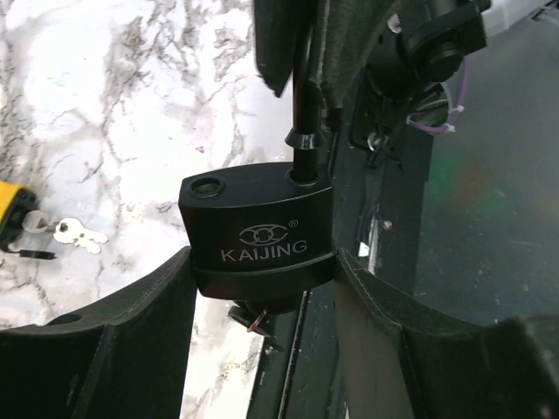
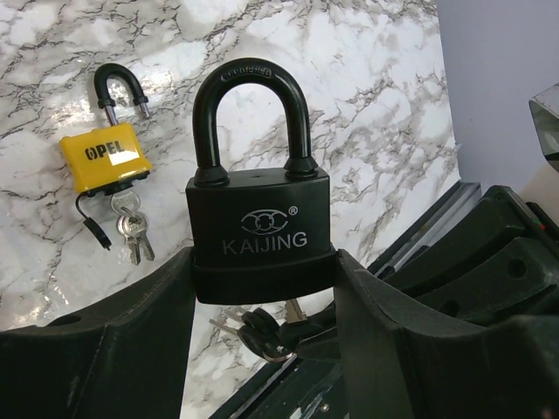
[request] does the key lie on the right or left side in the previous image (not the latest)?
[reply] left
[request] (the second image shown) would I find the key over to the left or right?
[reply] left
